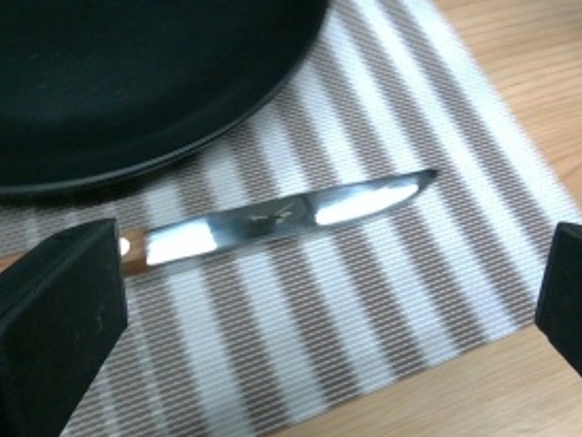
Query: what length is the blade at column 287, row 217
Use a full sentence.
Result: Measured along its longest side, the blade at column 287, row 217 is about 9.9 cm.
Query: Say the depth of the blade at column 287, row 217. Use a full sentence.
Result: The image puts the blade at column 287, row 217 at a depth of 15.9 cm.
